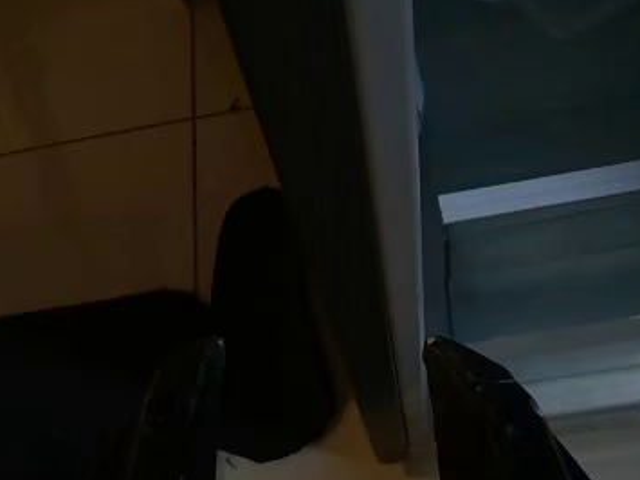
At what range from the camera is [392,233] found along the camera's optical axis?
0.219 m

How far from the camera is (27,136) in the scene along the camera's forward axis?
2.577ft

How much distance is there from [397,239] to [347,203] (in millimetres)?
28

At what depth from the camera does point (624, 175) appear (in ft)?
0.894

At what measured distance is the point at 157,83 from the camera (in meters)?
0.787

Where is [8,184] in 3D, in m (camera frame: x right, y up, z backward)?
(-0.331, 0.058, -0.767)

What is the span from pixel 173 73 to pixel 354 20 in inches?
26.84

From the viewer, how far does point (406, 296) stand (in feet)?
0.860

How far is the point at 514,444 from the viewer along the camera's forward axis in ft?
0.260

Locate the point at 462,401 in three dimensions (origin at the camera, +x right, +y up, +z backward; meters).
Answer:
(0.018, -0.020, -0.092)

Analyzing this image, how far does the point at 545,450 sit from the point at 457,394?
0.055ft

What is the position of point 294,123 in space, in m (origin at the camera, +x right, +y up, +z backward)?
(-0.006, 0.026, -0.167)

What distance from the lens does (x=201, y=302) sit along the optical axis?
0.659 m

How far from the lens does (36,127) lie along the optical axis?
78.8cm

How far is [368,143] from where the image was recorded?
17.7cm

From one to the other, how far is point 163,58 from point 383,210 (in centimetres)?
65.0

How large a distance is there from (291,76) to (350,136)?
26mm
